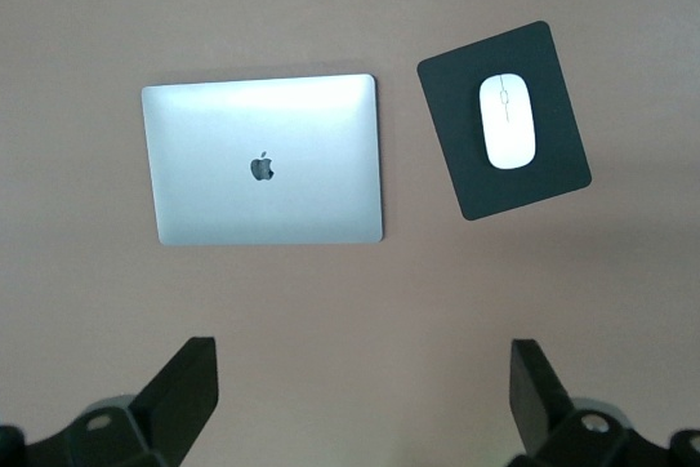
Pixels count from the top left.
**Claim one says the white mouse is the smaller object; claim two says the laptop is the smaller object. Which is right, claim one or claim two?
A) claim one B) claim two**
A

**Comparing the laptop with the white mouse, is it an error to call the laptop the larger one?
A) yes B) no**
B

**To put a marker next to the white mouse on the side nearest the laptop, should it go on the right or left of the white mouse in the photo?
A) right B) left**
B

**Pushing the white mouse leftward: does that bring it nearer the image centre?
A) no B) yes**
B

